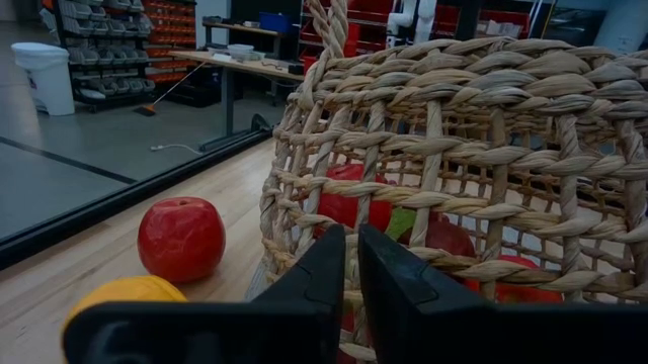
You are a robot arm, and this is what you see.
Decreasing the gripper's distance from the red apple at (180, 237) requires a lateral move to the left.
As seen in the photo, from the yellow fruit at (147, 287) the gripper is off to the right.
